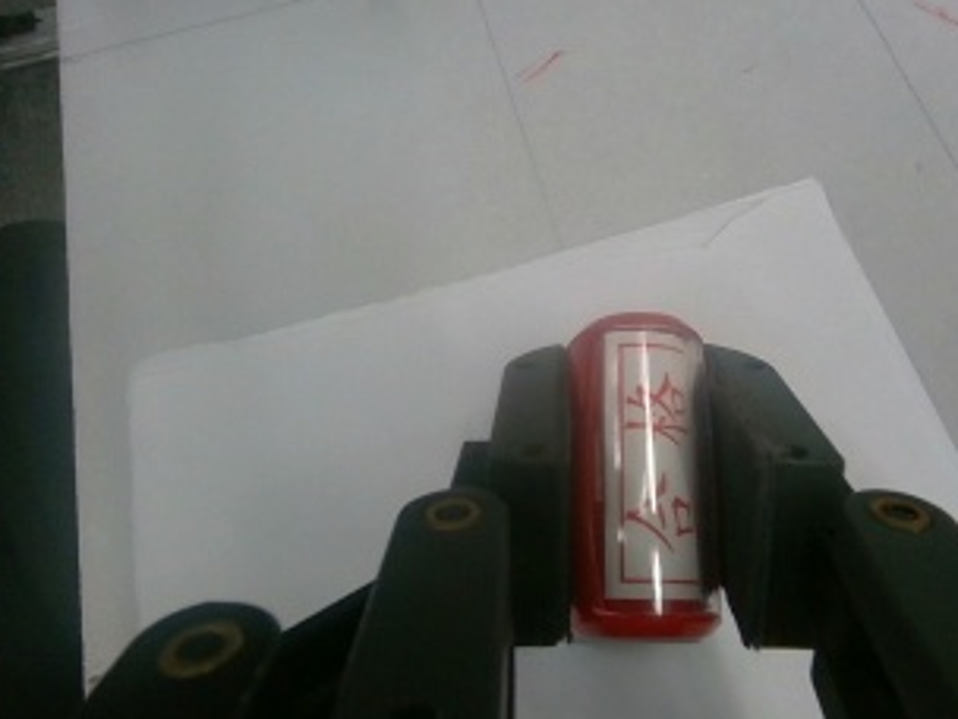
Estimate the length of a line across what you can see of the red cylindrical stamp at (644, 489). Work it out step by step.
Physical span ≈ 4.2 cm
Opposite edges: (642, 313), (646, 638)
Apparent span = sqrt((646 - 642)^2 + (638 - 313)^2) = 325 px
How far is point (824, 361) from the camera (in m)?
0.14
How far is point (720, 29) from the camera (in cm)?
16.9
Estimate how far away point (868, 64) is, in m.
0.17
